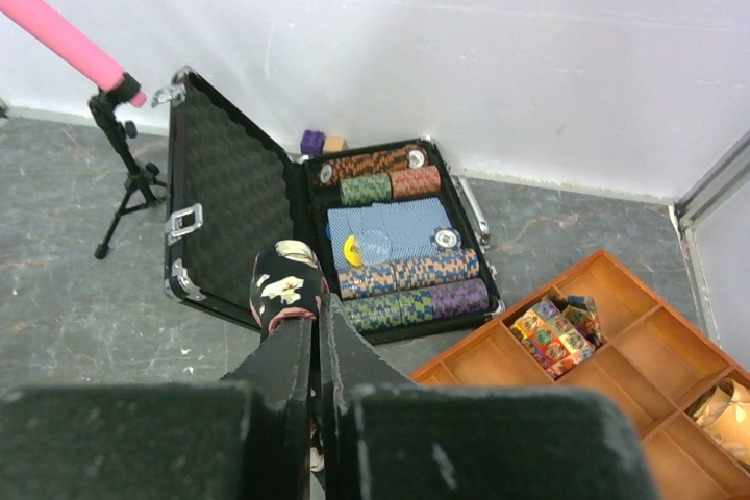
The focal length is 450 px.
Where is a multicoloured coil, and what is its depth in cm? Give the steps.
Location: (553, 324)
Endpoints: (533, 357), (570, 321)
Size in the image = √((570 - 533)² + (357 - 321)²) = 52 px
True size ≈ 5.2 cm
Depth = focal length × true size / size in the image = 450 × 5.2 / 52 = 45.0 cm
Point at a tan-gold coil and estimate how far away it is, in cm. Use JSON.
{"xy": [738, 407], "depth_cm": 40.9}
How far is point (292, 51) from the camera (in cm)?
61.4
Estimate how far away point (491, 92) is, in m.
0.588
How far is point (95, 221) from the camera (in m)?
0.670
